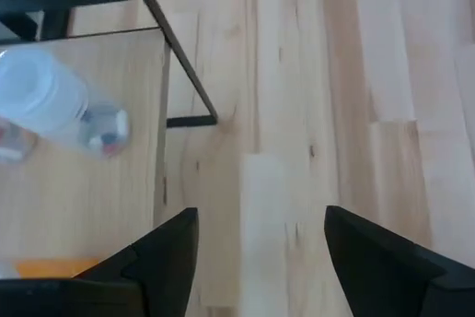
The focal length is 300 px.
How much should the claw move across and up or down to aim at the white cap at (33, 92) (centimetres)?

Shift 9.1 cm to the left and 4.4 cm up.

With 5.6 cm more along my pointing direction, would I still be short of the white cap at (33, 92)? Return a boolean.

false

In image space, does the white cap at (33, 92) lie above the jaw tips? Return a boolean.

True.

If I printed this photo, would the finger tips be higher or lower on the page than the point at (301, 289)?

The finger tips are higher in the photo.

